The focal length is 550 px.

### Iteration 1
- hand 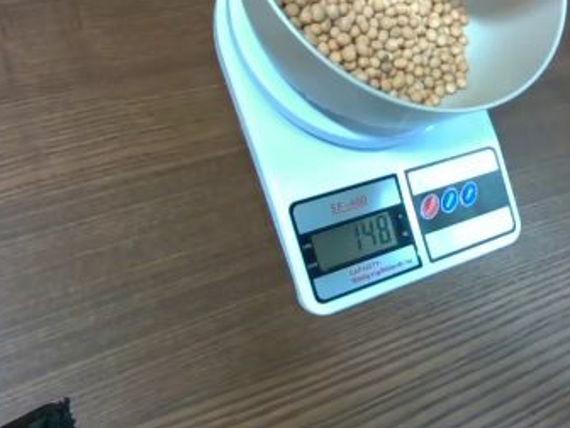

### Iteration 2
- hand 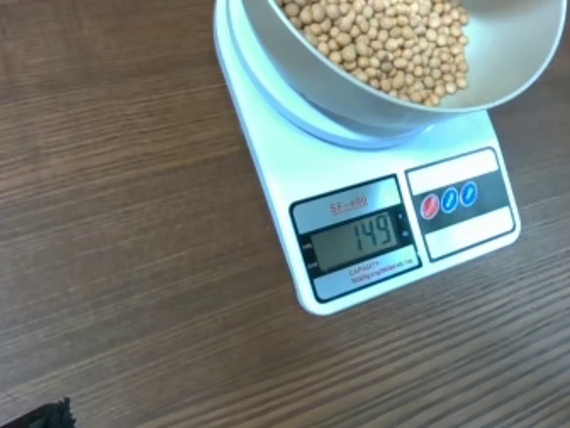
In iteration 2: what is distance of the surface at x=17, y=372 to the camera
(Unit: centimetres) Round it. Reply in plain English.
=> The camera sees the surface at x=17, y=372 at a depth of 26 cm.

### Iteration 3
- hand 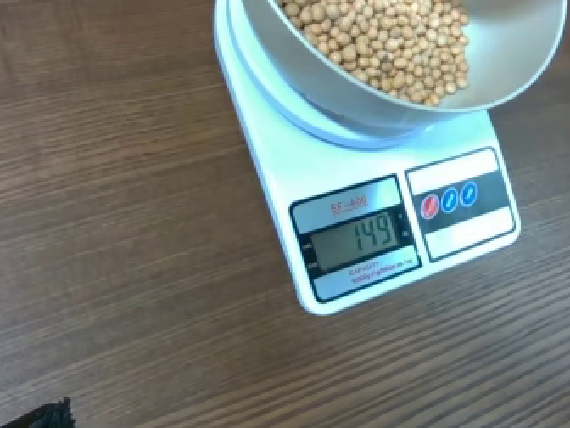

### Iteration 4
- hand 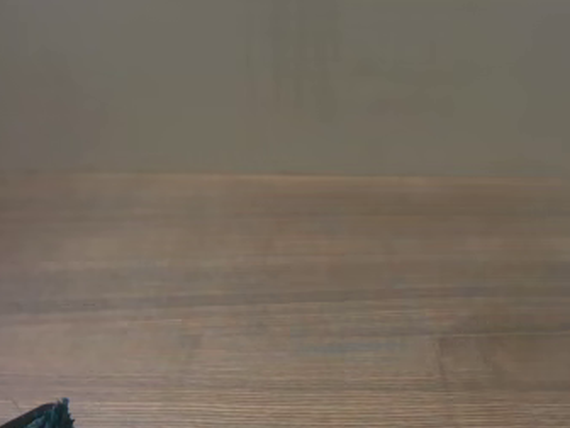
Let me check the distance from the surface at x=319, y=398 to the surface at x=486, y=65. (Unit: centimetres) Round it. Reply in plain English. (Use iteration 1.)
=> The vector from the surface at x=319, y=398 to the surface at x=486, y=65 has a length of 20 cm.
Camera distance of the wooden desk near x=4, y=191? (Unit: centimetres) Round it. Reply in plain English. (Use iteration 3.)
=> The distance from the camera to the wooden desk near x=4, y=191 is 28 cm.
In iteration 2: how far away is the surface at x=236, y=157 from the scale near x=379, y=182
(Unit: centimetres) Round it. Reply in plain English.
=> The straight-line distance between the scale near x=379, y=182 and the surface at x=236, y=157 is 8 cm.
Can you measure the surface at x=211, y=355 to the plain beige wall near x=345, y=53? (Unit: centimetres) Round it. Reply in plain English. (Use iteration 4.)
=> As the crow flies, the surface at x=211, y=355 to the plain beige wall near x=345, y=53 is 34 cm.
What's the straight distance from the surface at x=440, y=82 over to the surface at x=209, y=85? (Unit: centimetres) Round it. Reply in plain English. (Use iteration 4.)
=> The real-world distance between the surface at x=440, y=82 and the surface at x=209, y=85 is approximately 24 cm.
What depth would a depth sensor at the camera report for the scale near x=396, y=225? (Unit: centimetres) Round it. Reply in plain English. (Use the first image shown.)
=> The photo places the scale near x=396, y=225 at a depth of 31 cm.
